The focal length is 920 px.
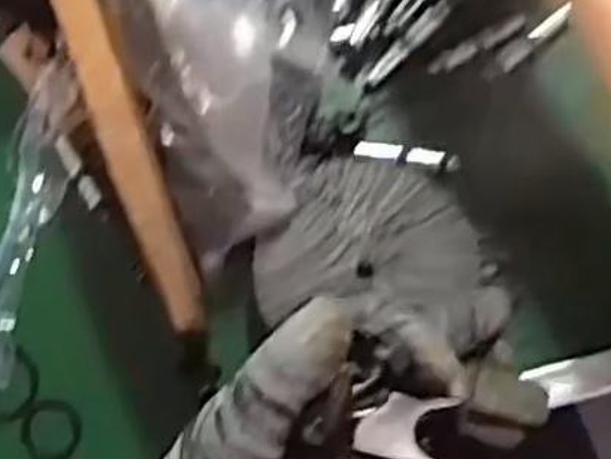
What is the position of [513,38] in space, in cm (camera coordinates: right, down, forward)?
(9.6, -9.1, 46.7)

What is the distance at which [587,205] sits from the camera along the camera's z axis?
0.454m

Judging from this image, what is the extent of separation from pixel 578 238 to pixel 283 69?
0.158 metres

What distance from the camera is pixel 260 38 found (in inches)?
16.50

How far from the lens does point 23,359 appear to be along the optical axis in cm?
44.0

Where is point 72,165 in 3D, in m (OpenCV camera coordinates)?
(-0.118, -0.032, 0.452)

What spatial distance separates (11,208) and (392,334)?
223 mm

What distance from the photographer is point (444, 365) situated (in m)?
0.329

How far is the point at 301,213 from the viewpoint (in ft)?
1.404

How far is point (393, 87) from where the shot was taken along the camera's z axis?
46.4 cm

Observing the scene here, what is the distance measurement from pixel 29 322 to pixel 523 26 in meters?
0.280

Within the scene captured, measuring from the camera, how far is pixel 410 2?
0.459 meters

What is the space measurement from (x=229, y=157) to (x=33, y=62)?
129 millimetres

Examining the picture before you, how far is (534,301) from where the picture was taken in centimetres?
44.8

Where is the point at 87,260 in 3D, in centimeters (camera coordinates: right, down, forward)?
(-11.0, 1.6, 45.0)

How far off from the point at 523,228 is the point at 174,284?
0.181m

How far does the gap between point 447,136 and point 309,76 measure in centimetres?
7.4

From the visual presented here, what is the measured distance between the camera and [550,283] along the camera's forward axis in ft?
1.473
